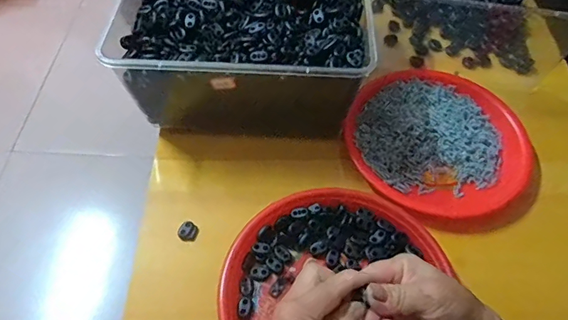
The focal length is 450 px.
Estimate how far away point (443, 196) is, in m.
0.567
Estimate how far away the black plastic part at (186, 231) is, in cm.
51.2
